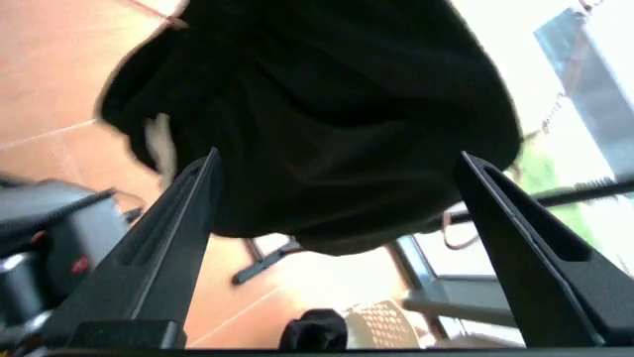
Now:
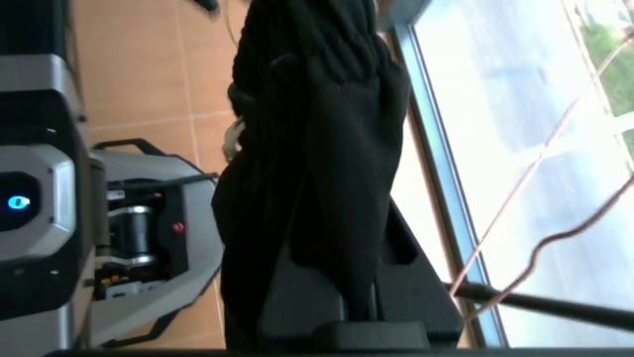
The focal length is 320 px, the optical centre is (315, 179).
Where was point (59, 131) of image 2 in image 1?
out of view
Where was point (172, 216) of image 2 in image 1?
[65, 254]
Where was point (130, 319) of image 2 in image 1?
out of view
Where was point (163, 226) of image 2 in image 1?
[57, 269]
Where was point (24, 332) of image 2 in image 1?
out of view
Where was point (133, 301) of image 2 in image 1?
out of view
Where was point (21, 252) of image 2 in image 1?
out of view
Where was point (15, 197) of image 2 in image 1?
out of view
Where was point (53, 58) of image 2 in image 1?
out of view
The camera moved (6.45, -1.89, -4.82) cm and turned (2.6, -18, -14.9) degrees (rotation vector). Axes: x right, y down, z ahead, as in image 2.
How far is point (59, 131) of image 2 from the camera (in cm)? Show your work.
Match in image 1: out of view, so can't triangulate
Depth by eye: about 40.5 cm
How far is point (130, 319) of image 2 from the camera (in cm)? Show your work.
Match in image 1: out of view, so can't triangulate
Depth by eye: about 93.0 cm
